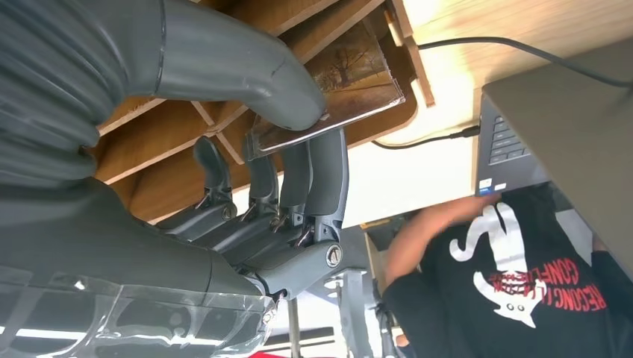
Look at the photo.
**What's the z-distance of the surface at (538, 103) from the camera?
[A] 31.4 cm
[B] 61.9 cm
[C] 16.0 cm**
[A] 31.4 cm

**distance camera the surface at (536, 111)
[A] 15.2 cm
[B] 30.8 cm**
[B] 30.8 cm

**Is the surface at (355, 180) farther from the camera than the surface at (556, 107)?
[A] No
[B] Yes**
[B] Yes

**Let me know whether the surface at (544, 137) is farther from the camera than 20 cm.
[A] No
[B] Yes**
[B] Yes

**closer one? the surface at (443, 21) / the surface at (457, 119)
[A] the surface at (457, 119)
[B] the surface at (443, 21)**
[B] the surface at (443, 21)

